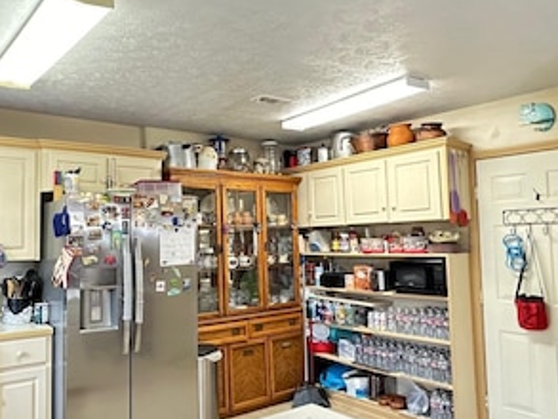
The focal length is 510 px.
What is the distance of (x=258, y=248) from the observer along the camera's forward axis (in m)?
4.61

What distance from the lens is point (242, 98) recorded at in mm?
3529

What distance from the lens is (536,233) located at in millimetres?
3766

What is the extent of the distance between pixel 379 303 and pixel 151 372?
211 cm

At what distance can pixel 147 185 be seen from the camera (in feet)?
11.1

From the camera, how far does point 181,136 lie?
4510mm

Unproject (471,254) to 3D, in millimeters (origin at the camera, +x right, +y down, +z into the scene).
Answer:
(1407, 336, 4072)

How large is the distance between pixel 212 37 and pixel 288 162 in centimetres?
275

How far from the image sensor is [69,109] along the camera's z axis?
11.9 ft

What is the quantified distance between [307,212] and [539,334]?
2023 millimetres

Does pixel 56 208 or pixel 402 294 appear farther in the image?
pixel 402 294

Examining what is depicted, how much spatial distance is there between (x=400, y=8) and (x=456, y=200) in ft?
6.39

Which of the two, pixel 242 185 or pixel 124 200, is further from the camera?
pixel 242 185

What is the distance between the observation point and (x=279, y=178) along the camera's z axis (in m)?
4.77

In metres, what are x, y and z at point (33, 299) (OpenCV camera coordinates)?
(-1.71, 0.62, 3.32)

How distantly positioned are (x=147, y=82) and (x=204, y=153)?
4.20ft

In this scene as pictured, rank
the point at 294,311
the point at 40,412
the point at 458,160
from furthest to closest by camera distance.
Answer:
1. the point at 294,311
2. the point at 458,160
3. the point at 40,412

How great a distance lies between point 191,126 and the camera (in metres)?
4.34

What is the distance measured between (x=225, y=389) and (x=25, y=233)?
6.66 feet

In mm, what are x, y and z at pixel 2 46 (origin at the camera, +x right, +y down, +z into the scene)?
(-1396, -820, 2390)

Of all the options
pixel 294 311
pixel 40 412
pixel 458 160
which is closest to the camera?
pixel 40 412

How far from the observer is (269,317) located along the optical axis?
455 centimetres

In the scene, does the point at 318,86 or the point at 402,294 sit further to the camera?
the point at 402,294
